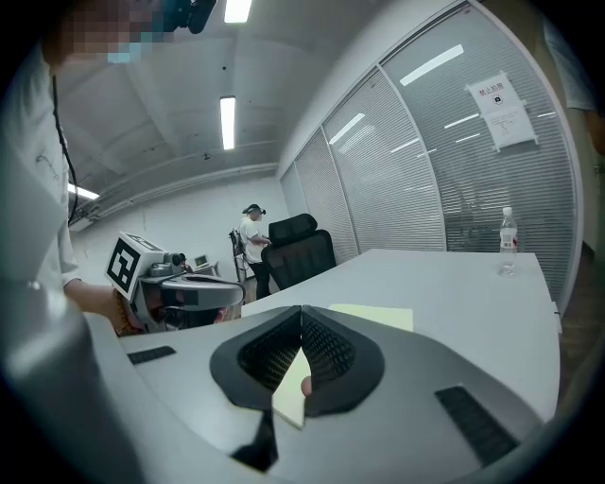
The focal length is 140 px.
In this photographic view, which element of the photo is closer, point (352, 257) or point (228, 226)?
point (352, 257)

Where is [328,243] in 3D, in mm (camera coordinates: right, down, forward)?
(188, 28, 1029)

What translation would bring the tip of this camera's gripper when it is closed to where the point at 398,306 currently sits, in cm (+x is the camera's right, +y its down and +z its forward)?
(31.2, 16.1, 27.5)

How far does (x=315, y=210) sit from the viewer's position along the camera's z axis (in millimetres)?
2580

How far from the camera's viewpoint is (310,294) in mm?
650

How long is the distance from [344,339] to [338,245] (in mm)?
2251

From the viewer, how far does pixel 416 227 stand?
43.19 inches

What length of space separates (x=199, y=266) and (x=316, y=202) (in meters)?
2.772

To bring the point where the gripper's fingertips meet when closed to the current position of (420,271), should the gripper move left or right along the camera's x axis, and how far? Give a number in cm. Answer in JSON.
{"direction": "right", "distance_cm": 52.0}

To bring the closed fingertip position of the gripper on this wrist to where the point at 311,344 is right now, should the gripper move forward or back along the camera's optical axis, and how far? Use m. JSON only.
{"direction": "back", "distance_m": 0.023}

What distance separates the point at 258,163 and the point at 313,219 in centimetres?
339.0

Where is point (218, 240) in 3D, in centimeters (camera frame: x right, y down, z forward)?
(-205.5, 2.6, 322.2)

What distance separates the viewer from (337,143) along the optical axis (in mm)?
1637

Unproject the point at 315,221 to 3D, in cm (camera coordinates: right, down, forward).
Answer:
(9.0, -12.7, 100.8)

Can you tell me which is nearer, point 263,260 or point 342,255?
point 263,260

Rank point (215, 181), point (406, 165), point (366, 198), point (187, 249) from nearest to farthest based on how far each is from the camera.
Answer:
1. point (406, 165)
2. point (366, 198)
3. point (187, 249)
4. point (215, 181)

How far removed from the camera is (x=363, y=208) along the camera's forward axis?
1610mm

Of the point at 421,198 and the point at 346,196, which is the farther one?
the point at 346,196

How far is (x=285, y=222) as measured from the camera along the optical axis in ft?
3.272

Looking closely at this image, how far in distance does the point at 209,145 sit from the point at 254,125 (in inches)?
50.23

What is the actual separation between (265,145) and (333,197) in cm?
262.9

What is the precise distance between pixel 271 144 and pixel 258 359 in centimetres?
418.3

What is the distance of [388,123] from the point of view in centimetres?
97.5

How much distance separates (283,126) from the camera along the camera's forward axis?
2.671m

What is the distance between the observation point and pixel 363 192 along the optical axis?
5.044 feet

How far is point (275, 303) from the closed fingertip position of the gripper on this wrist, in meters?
0.594

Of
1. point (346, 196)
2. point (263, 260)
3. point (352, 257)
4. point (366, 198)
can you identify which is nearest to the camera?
point (263, 260)
